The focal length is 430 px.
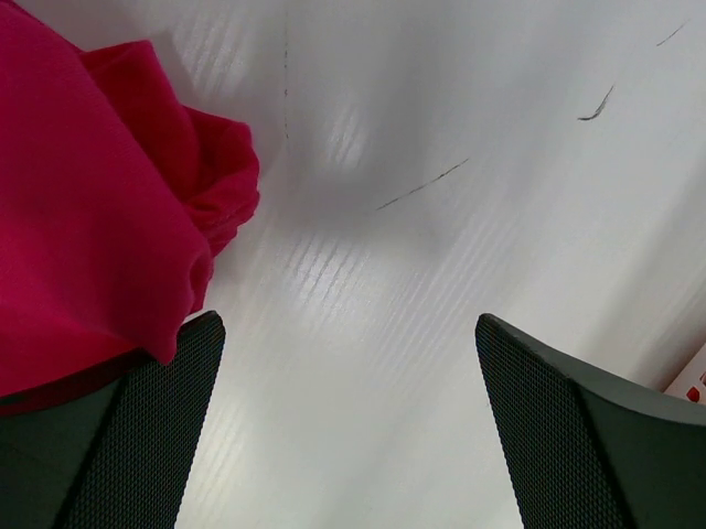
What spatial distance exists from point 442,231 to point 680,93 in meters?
0.10

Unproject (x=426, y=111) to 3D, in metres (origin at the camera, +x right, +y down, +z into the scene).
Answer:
(0.024, -0.051, 0.144)

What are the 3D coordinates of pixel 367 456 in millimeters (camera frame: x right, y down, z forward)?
(7, 100, 224)

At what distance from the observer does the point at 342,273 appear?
0.553 feet

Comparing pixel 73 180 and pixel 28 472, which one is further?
pixel 73 180

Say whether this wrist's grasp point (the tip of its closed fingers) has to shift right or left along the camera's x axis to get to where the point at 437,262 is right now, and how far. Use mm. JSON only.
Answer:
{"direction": "right", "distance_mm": 36}

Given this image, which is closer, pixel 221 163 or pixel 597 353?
pixel 221 163

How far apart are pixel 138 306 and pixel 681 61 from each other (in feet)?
0.62

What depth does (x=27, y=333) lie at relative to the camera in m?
0.11

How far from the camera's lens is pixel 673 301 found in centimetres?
20.4

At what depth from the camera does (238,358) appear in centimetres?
18.1

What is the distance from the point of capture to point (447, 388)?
8.20 inches

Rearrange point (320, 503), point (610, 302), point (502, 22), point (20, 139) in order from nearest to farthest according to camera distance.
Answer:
point (20, 139) < point (502, 22) < point (610, 302) < point (320, 503)

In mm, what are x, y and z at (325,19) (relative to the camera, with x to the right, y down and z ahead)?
(-8, -72, 126)

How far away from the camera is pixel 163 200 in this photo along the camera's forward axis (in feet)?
0.32

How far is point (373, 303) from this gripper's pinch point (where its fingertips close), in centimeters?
3.0

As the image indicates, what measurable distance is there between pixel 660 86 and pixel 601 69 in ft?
0.08

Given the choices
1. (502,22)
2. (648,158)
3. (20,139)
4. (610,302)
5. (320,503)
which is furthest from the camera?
(320,503)

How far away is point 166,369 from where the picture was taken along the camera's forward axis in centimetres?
10.3

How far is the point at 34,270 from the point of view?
0.331 feet

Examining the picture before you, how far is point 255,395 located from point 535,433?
0.417ft

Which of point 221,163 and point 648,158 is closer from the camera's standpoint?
point 221,163

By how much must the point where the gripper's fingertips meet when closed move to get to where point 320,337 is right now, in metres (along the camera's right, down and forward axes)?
(-0.012, 0.013, 0.032)

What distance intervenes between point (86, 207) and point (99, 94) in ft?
0.08

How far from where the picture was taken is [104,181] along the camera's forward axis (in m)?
0.09

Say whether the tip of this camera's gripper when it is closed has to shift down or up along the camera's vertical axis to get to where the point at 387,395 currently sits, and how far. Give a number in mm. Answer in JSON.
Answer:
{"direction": "down", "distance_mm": 44}

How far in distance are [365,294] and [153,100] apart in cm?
10.1
